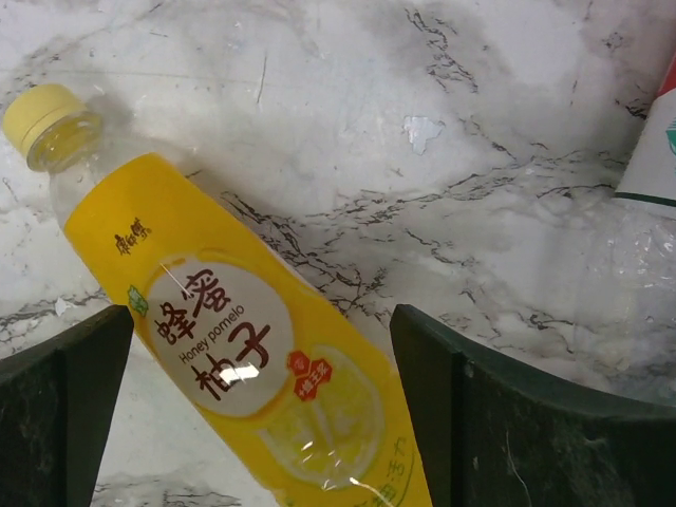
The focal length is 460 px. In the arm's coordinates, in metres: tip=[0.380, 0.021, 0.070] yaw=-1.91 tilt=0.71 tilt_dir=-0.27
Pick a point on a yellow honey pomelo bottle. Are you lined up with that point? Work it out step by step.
Yellow honey pomelo bottle: pixel (250, 358)
Where the gripper would land if lowered straight down: (258, 313)
Offset right in the picture ≈ -0.001 m
Offset up in the picture ≈ -0.011 m
Picture right, in the arm's axes = (cos(yaw), sin(yaw)) = (cos(-1.91), sin(-1.91)) = (-0.333, -0.943)
Picture up, in the arm's axes = (-sin(yaw), cos(yaw)) = (0.943, -0.333)
Move = offset right × picture right + offset up × picture up = -0.001 × (-0.333, -0.943) + (-0.011) × (0.943, -0.333) = (-0.010, 0.005) m
Goal = tip + move = (0.380, 0.021) + (-0.010, 0.005) = (0.370, 0.026) m
Length of the move = √((-0.010)² + 0.005²) = 0.011 m
Lined up (within 0.02 m)? 0.011 < 0.02, so yes
